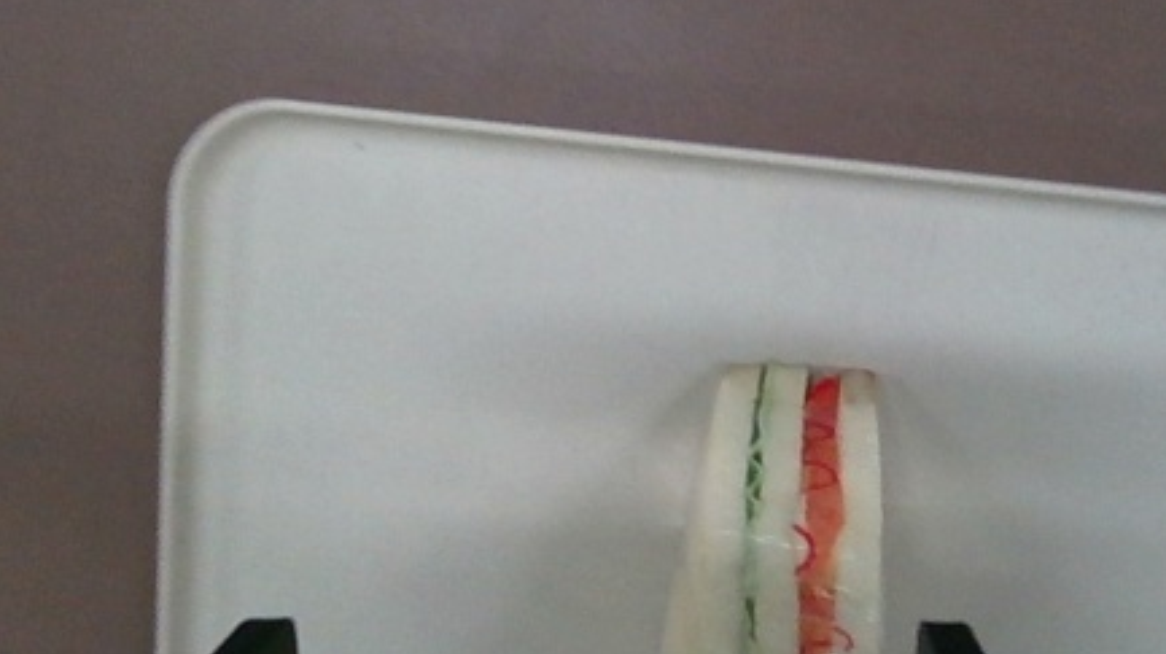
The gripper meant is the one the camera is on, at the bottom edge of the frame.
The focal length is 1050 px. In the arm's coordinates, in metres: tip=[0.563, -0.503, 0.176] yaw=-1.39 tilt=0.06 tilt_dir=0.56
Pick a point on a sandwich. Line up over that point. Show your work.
Sandwich: pixel (774, 641)
Spot straight below the gripper: (663, 408)
Offset right in the picture ≈ 0.030 m
Offset up in the picture ≈ -0.046 m
Picture right, in the arm's axes = (cos(yaw), sin(yaw)) = (cos(-1.39), sin(-1.39)) = (0.180, -0.984)
Picture up, in the arm's axes = (-sin(yaw), cos(yaw)) = (0.984, 0.180)
Move = offset right × picture right + offset up × picture up = 0.030 × (0.180, -0.984) + (-0.046) × (0.984, 0.180) = (-0.040, -0.038) m
Target = tip + move = (0.563, -0.503) + (-0.040, -0.038) = (0.523, -0.541) m
Distance to move = √((-0.040)² + (-0.038)²) = 0.055 m
Lined up before the move (within 0.02 m)? 0.055 ≥ 0.02, so no
